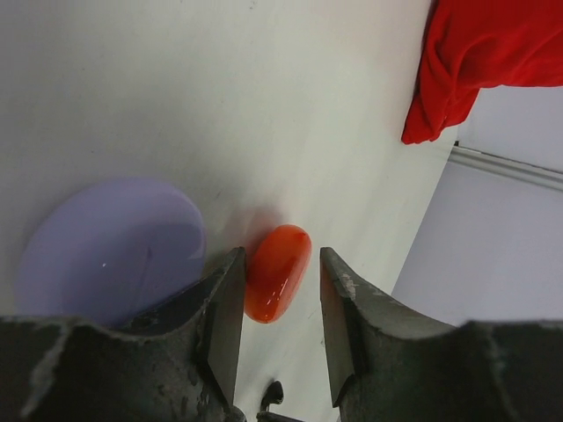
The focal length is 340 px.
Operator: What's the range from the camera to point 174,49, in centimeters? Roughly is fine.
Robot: 9 centimeters
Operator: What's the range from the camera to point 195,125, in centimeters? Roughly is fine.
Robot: 11 centimeters
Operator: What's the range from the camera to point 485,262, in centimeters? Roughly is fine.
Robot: 73 centimeters
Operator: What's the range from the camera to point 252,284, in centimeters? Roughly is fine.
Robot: 15 centimeters
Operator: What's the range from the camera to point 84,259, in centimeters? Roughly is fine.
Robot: 7 centimeters
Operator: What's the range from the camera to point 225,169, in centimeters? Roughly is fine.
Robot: 13 centimeters
